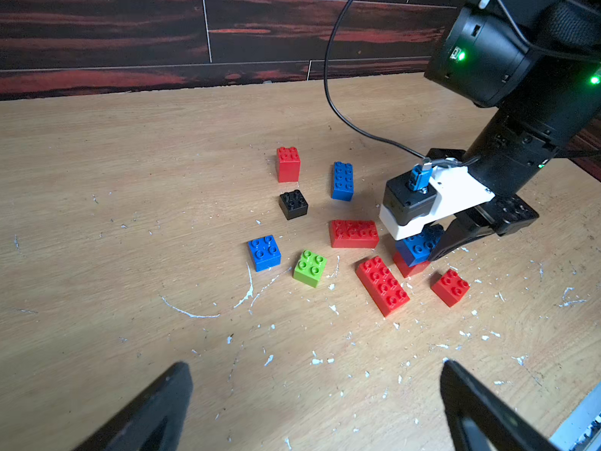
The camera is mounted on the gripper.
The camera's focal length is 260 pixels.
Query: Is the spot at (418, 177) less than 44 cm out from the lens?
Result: Yes
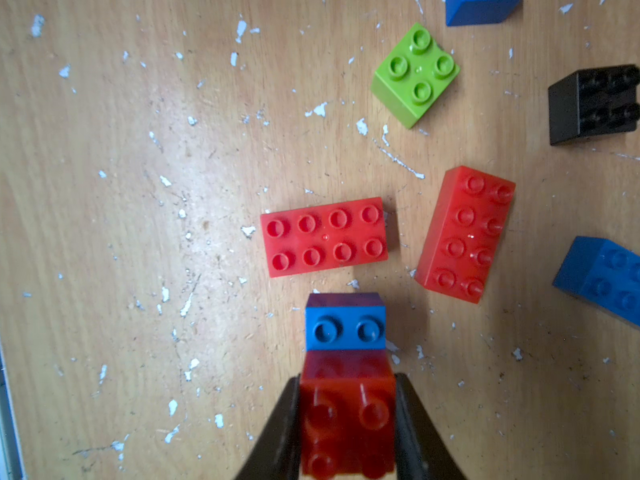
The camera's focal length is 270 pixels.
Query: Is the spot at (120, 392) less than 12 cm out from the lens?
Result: No
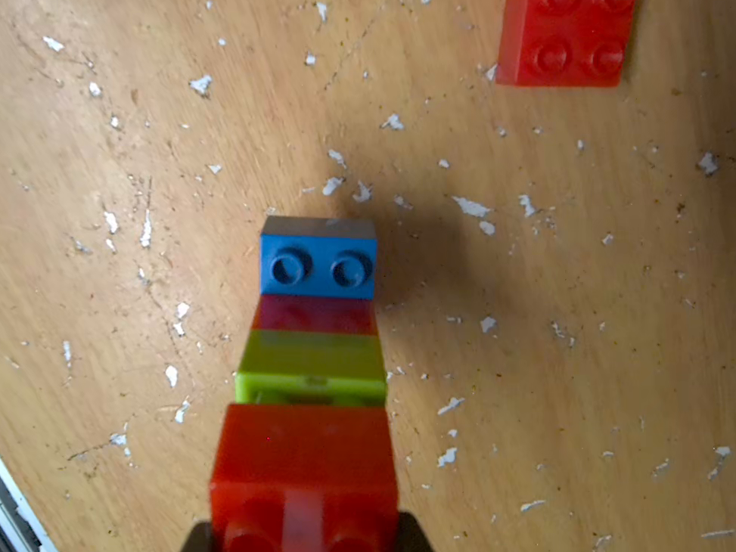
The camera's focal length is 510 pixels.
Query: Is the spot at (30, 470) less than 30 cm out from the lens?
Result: Yes
